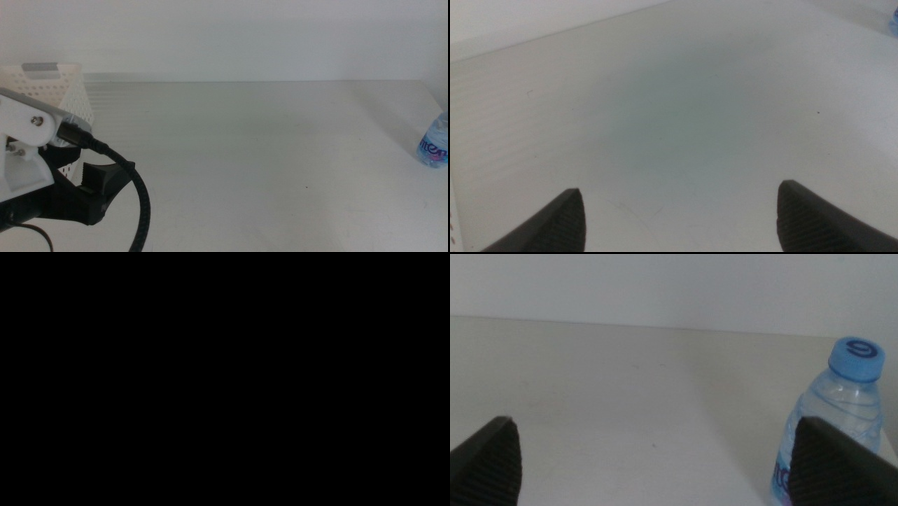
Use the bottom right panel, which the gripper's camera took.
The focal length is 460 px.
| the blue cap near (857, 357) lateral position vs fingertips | Right: 13 centimeters. |
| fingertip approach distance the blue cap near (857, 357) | 16 centimeters. |
